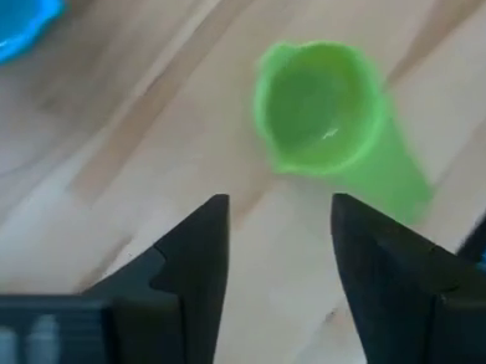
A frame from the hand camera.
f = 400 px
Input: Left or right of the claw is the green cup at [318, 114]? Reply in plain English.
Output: Measured against the claw, the green cup at [318, 114] lies right.
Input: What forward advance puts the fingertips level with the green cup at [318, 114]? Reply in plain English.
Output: Along the tool axis, the green cup at [318, 114] sits beyond the tool tip by 119 millimetres.
